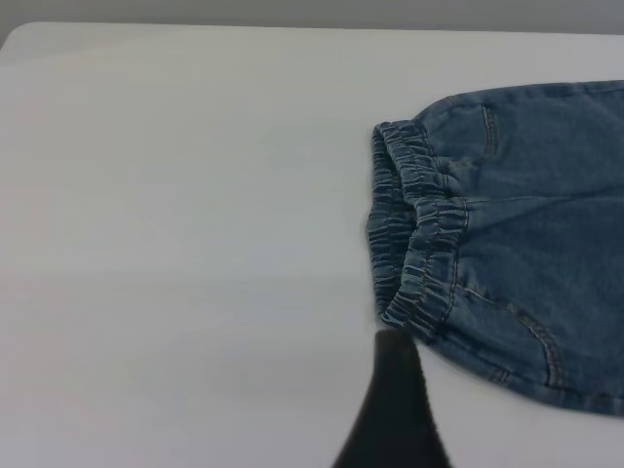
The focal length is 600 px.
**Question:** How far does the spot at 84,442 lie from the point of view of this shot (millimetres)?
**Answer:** about 428 millimetres

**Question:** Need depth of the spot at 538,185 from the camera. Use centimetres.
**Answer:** about 57.0 centimetres

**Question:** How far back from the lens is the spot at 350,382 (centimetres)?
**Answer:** about 45.9 centimetres

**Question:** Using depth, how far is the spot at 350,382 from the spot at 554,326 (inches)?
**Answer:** about 6.7 inches

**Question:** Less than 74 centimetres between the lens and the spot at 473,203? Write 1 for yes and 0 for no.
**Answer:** 1

